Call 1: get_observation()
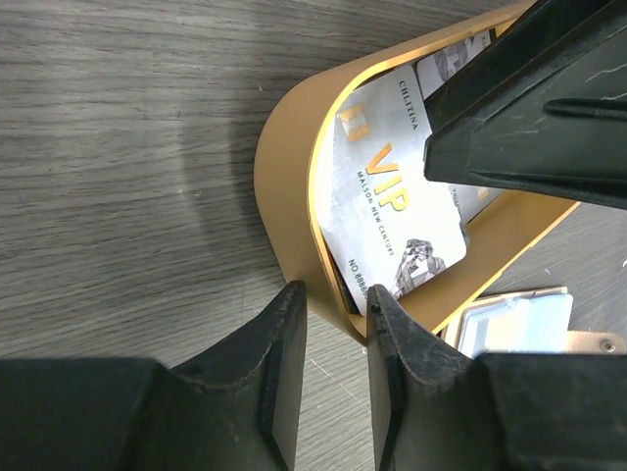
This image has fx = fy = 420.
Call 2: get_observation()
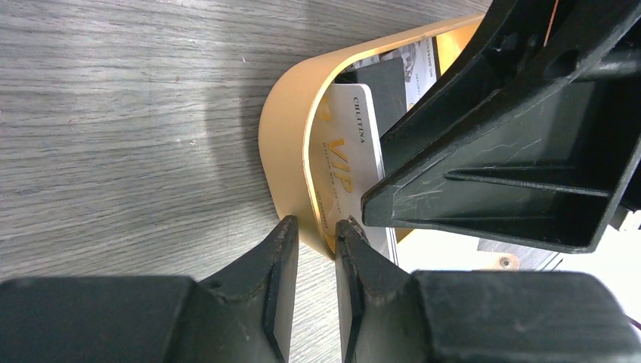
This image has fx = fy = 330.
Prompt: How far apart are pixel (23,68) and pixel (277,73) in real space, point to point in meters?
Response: approximately 0.091m

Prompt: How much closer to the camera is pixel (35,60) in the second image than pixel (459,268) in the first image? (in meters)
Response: 0.086m

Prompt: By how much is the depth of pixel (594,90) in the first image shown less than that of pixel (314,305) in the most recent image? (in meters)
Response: 0.103m

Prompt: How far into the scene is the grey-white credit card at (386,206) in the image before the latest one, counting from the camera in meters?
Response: approximately 0.159m

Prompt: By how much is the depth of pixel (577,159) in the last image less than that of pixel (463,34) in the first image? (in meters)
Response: 0.032m

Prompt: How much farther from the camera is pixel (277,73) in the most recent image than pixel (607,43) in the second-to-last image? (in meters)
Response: 0.056m

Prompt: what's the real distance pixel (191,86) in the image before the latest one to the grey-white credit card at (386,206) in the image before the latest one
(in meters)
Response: approximately 0.078m

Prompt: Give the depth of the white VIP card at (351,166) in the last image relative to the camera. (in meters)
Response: approximately 0.143m

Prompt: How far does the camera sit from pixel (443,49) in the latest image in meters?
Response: approximately 0.215m

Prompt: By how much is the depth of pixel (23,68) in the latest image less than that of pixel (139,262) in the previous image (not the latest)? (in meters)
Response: 0.039m

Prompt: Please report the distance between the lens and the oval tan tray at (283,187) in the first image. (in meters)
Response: approximately 0.131m

